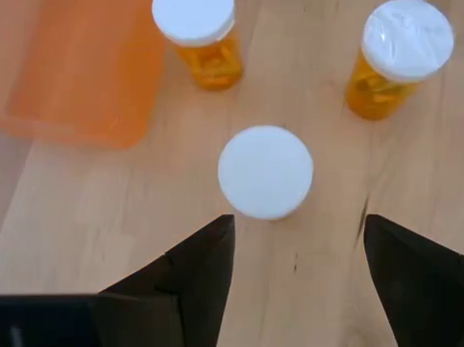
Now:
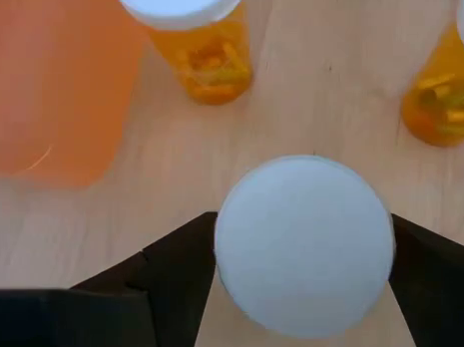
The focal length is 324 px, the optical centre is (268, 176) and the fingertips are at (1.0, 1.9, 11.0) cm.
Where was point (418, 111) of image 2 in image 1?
[355, 95]
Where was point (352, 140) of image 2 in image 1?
[311, 115]
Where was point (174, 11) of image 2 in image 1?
[192, 36]
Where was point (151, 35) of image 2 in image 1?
[177, 49]
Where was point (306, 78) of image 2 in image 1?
[281, 71]
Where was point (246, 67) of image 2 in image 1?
[239, 65]
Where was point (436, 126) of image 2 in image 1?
[367, 105]
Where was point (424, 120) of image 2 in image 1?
[359, 101]
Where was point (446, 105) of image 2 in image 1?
[374, 91]
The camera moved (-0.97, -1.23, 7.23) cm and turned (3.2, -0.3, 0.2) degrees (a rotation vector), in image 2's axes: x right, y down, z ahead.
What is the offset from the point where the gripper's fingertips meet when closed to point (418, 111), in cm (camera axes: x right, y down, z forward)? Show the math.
In image 1: (355, 95)
Lens distortion: small
Without the rotation = (355, 95) rotated by (-3.2, 0.3, -0.2) degrees = (355, 114)
Shift in x = 355 - 418 = -63 px
Pixels from centre = 355 - 268 = 87 px
Depth = (focal length * move right - pixels from centre * move ahead) / shift = (324 * (-0.97) - 87 * 7.23) / (-63) = (-314.28 - 629.01) / (-63) = -943.29 / (-63) = 15.0 cm
Right of the camera = (x - centre x) * depth / focal length = (418 - 268) * 15.0 / 324 = 6.9 cm
Down from the camera = (y - centre y) * depth / focal length = (111 - 176) * 15.0 / 324 = -3.0 cm
From the fingertips = (right, down, depth) - fingertips = (6.9, -3.0, 15.0) - (1.0, 1.9, 11.0) = (5.9, -4.9, 4.0) cm
Between the fingers? no
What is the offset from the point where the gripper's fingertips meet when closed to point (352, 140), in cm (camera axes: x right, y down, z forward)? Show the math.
In image 1: (311, 115)
Lens distortion: small
Without the rotation = (311, 115) rotated by (-3.2, 0.3, -0.2) degrees = (312, 133)
Shift in x = 312 - 352 = -40 px
Pixels from centre = 312 - 268 = 44 px
Depth = (focal length * move right - pixels from centre * move ahead) / shift = (324 * (-0.97) - 44 * 7.23) / (-40) = (-314.28 - 318.12) / (-40) = -632.4 / (-40) = 15.8 cm
Right of the camera = (x - centre x) * depth / focal length = (352 - 268) * 15.8 / 324 = 4.1 cm
Down from the camera = (y - centre y) * depth / focal length = (140 - 176) * 15.8 / 324 = -1.8 cm
From the fingertips = (right, down, depth) - fingertips = (4.1, -1.8, 15.8) - (1.0, 1.9, 11.0) = (3.1, -3.7, 4.8) cm
Between the fingers? no
